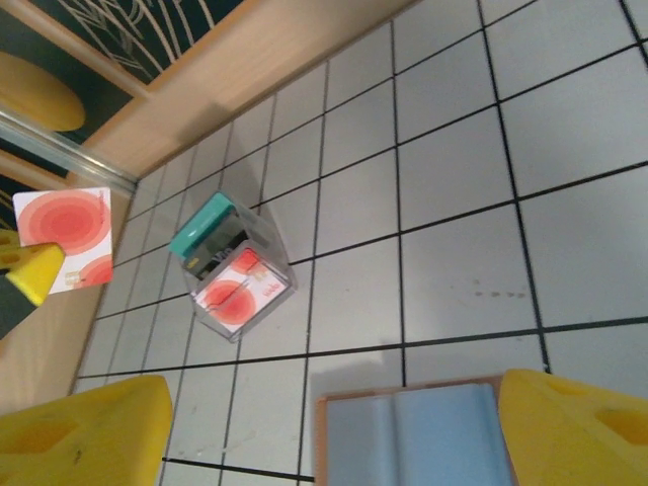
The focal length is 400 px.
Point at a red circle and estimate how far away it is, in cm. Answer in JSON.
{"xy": [73, 220], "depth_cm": 26.7}
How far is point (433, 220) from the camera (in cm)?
34.1
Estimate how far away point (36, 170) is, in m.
0.77
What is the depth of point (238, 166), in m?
0.59
